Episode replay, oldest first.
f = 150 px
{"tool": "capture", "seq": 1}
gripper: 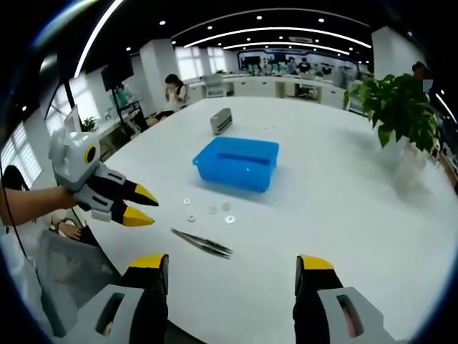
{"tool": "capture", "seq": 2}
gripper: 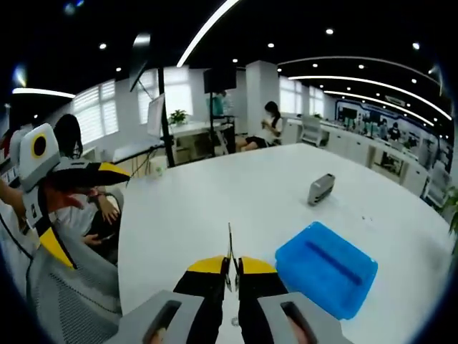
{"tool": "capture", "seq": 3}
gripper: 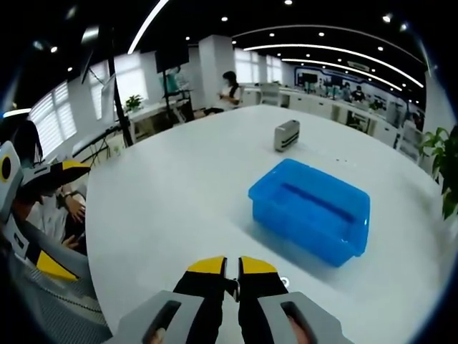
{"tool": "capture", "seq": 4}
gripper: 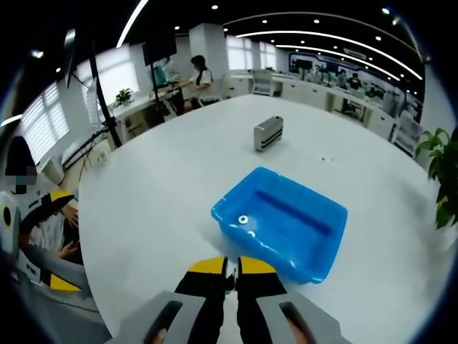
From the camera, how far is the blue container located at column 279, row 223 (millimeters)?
229 millimetres
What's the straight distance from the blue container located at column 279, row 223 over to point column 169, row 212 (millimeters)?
197 millimetres
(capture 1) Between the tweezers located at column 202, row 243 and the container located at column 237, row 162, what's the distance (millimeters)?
220 millimetres
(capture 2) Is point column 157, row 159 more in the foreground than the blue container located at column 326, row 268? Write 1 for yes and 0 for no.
0
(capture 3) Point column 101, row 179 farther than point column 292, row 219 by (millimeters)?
194 millimetres
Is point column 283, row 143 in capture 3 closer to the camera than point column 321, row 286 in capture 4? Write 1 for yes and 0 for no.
0
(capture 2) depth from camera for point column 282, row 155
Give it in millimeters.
775 millimetres
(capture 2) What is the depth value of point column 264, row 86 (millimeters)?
3457 millimetres
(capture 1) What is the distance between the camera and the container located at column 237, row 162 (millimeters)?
379 millimetres
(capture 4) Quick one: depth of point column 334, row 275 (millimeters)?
152 millimetres
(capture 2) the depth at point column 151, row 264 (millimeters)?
235 millimetres
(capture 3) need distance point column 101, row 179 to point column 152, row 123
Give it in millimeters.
2401 millimetres
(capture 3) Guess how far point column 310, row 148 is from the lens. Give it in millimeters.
401 millimetres
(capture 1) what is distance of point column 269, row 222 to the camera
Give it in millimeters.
247 millimetres
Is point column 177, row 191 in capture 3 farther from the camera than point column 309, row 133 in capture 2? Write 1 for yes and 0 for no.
0
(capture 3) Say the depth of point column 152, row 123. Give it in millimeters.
2280 millimetres
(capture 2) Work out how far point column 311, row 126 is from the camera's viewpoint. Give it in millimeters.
2445 millimetres
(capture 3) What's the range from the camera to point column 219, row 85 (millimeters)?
3519 millimetres
